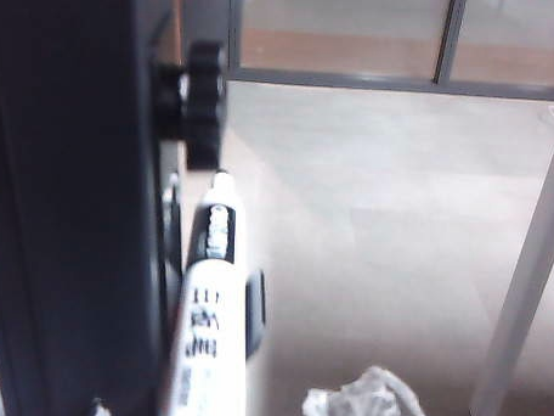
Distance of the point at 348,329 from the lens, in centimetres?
Around 127.5 cm.
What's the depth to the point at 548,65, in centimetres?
Around 249.4 cm.
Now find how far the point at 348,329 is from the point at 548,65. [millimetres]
1849 mm or so.
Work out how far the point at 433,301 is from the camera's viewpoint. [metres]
Around 1.382 m.
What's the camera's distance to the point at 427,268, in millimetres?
It's roughly 1491 mm from the lens.
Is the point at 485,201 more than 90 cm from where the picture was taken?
Yes
